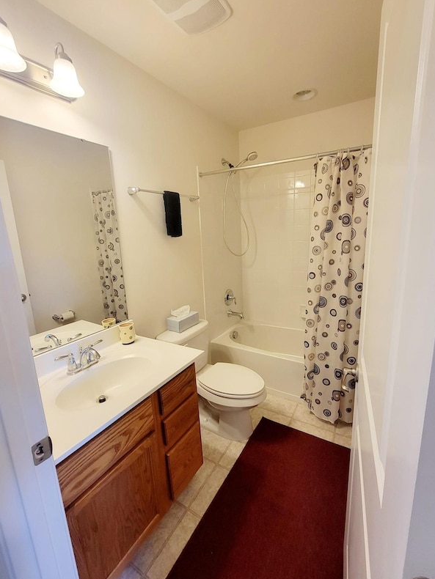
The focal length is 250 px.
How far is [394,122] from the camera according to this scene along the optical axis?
50cm

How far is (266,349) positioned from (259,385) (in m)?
1.11

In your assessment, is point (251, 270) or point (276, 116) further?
point (251, 270)

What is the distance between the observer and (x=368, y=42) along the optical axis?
1.39 meters

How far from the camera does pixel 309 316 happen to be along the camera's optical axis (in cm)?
202

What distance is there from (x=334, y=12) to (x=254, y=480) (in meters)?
2.56

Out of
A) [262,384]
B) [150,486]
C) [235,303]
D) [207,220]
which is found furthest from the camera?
[235,303]

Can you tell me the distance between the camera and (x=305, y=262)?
8.23 feet

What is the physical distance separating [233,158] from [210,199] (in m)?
0.65

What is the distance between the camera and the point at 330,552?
1174mm

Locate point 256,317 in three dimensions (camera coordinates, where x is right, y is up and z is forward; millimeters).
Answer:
(454, -325, 2908)

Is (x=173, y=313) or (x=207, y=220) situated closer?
(x=173, y=313)

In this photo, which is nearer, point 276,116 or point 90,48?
point 90,48

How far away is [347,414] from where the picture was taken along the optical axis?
1897 mm

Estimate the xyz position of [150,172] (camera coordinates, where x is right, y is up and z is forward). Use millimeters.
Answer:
(-446, 777, 1669)

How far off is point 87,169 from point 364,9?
1580 mm

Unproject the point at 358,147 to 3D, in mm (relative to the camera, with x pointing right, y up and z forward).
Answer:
(946, 953, 1655)

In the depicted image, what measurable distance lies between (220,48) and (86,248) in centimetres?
136

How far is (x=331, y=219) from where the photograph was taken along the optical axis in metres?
1.81

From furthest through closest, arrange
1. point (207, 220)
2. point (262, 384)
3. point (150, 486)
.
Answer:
point (207, 220), point (262, 384), point (150, 486)

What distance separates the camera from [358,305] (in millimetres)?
1777

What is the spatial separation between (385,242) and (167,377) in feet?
3.27

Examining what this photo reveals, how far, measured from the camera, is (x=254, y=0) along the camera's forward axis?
1121 mm
